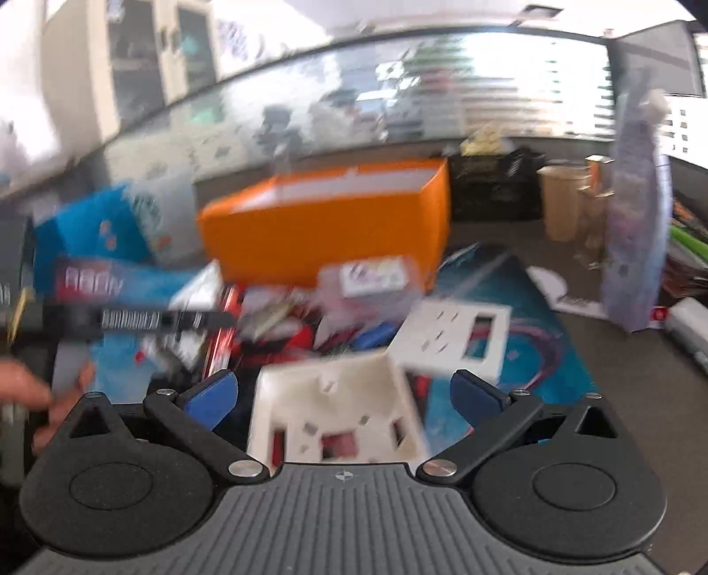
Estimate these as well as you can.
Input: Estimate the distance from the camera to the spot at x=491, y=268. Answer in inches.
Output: 13.4 in
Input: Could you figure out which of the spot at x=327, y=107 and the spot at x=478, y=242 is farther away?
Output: the spot at x=327, y=107
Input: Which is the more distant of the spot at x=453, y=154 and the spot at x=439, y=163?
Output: the spot at x=453, y=154
